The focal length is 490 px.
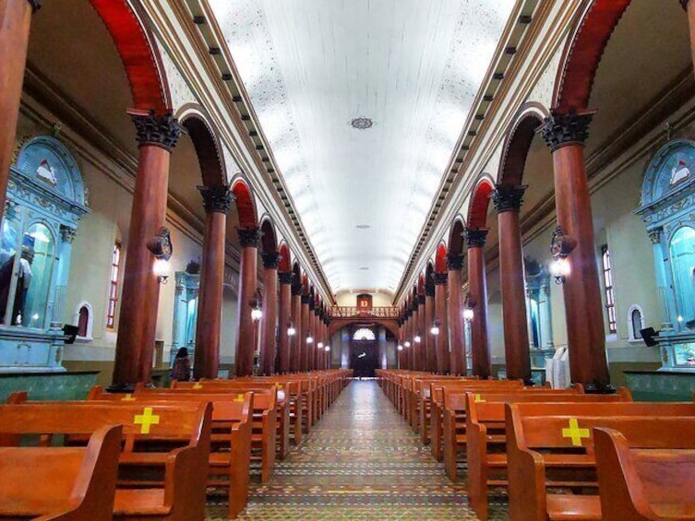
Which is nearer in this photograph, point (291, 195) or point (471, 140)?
point (471, 140)

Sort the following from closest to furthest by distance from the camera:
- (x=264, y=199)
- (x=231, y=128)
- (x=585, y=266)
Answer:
1. (x=585, y=266)
2. (x=231, y=128)
3. (x=264, y=199)

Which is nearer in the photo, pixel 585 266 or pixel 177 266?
pixel 585 266

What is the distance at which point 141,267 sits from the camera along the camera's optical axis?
21.4 ft

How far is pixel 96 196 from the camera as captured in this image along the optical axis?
10.8 m

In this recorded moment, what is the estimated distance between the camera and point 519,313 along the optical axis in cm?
912

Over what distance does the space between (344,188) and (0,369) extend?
41.2 ft

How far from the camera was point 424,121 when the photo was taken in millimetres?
12967

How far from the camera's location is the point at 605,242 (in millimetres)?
12428

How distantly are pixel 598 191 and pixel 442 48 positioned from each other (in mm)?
5351

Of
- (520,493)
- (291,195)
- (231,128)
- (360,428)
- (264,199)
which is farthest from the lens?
(291,195)

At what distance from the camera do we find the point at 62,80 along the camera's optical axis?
894cm

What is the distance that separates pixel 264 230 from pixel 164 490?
1222 cm

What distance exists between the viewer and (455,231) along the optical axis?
1465 cm

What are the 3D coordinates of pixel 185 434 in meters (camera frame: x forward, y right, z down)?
(3.37, -1.10, 1.19)

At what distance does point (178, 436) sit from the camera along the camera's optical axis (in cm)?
353

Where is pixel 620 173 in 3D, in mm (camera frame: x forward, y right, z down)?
(10805, 6163, -1957)

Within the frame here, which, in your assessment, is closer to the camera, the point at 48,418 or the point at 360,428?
the point at 48,418

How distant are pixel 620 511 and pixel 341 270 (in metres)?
32.7

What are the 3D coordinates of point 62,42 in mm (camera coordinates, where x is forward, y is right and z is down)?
(7899, -4511, -3450)

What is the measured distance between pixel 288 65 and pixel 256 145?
2.56 meters

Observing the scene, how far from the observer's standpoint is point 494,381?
799 centimetres

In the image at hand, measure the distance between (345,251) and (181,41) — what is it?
21.5 metres
